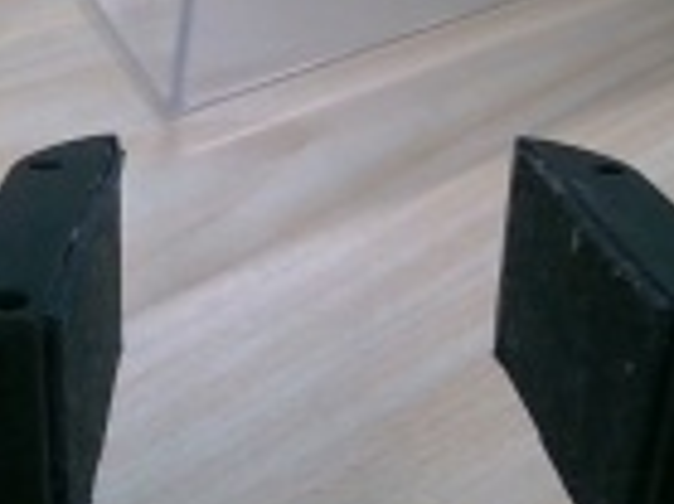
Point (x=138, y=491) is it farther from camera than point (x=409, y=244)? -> No.
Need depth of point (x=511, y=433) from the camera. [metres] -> It's about 0.16 metres away.
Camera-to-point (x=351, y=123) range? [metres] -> About 0.19 metres from the camera.
